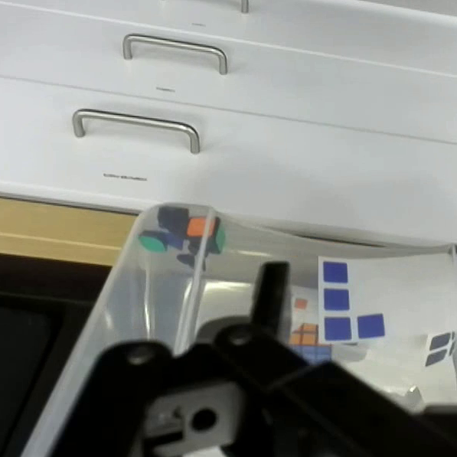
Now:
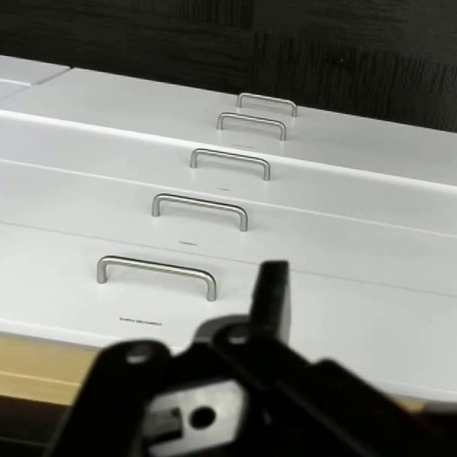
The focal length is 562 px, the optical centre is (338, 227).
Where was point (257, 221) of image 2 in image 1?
[237, 63]
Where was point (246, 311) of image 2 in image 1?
[231, 163]
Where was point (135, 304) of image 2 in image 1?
[118, 158]
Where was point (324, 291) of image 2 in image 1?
[310, 139]
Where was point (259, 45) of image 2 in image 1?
out of view
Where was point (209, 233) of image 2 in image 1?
[187, 78]
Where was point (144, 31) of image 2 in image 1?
out of view
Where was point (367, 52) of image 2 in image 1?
out of view
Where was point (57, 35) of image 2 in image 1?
out of view
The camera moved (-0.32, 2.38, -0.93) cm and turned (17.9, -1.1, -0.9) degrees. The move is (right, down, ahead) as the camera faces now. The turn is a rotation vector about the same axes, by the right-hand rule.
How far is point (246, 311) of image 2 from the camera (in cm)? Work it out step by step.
In image 1: (231, 163)
Lens distortion: small
With the camera's turn undone = (231, 163) rotated by (-17.9, 1.1, 0.9) degrees = (241, 339)
Disparity in y = 339 - 311 = 28 px
Pixels from centre = 339 - 227 = 112 px
Depth = (focal length · move down - pixels from centre · move ahead) / disparity = (562 · 2.38 - 112 · (-0.93)) / 28 = (1337.56 - (-104.16)) / 28 = 1441.72 / 28 = 51.5 cm
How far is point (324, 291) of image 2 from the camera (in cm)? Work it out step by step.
In image 1: (310, 139)
Lens distortion: small
With the camera's turn undone = (310, 139) rotated by (-17.9, 1.1, 0.9) degrees = (321, 316)
Disparity in y = 316 - 291 = 25 px
Pixels from centre = 316 - 227 = 89 px
Depth = (focal length · move down - pixels from centre · move ahead) / disparity = (562 · 2.38 - 89 · (-0.93)) / 25 = (1337.56 - (-82.77)) / 25 = 1420.33 / 25 = 56.8 cm
